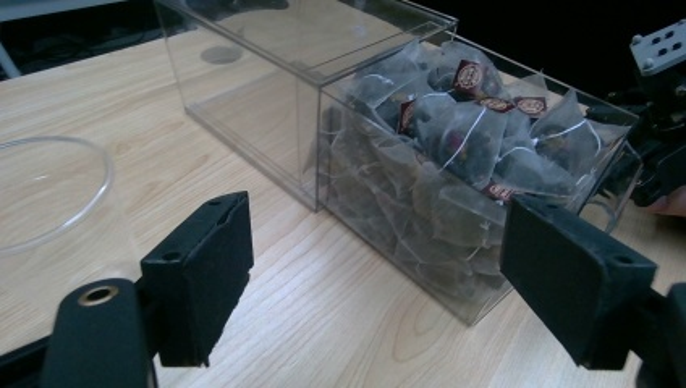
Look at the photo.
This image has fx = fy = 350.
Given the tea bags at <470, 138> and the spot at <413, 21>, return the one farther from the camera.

The spot at <413, 21>.

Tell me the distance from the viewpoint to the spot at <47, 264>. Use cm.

14.2 centimeters.

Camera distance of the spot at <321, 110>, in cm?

20.7 centimeters.

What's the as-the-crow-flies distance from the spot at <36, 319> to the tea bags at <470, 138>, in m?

0.263 meters.

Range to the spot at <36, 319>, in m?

0.199 meters.

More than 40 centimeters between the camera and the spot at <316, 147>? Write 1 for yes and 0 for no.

0

